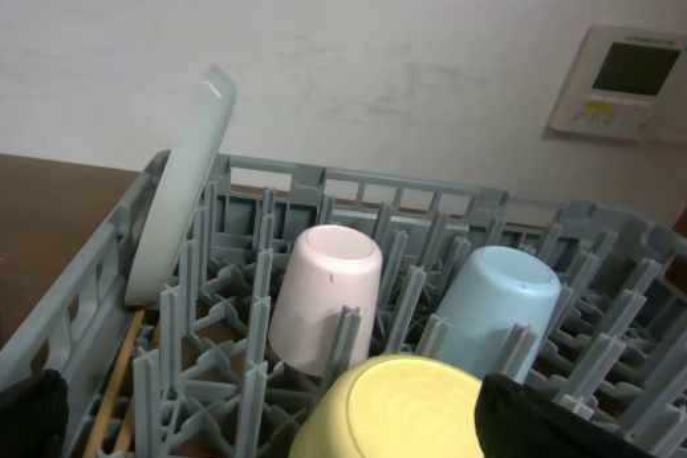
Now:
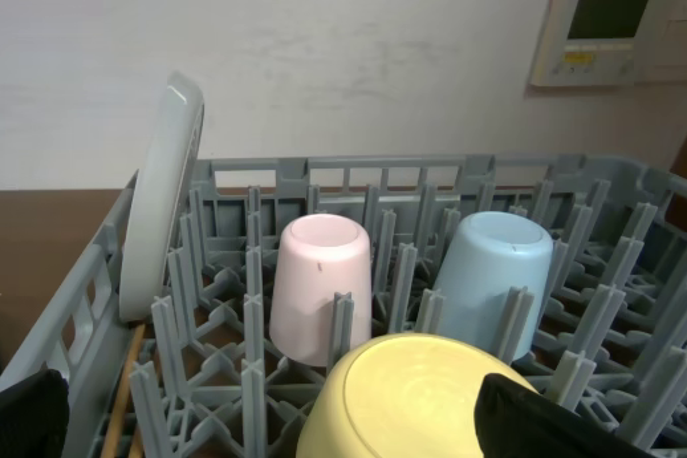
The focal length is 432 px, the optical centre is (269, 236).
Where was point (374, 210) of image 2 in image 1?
[385, 228]
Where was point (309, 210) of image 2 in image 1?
[321, 219]
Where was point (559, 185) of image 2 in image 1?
[566, 229]
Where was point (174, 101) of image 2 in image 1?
[209, 96]
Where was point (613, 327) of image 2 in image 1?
[606, 376]
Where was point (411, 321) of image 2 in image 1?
[409, 344]
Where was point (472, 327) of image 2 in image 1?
[471, 357]
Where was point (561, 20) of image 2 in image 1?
[588, 69]
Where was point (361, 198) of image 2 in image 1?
[373, 215]
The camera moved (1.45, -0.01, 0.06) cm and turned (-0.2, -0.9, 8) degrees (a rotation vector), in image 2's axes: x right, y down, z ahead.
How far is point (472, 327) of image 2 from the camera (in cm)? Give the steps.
In image 1: (471, 357)
Lens distortion: small
With the camera's turn undone = (471, 357) rotated by (0.2, 0.9, -8) degrees = (494, 326)
Shift in x = 494 - 472 = 22 px
Pixels from centre = 494 - 269 = 225 px
Depth = (focal length * move right - pixels from centre * move ahead) / shift = (432 * 1.45 - 225 * 0.06) / 22 = (626.4 - 13.5) / 22 = 612.9 / 22 = 27.9 cm
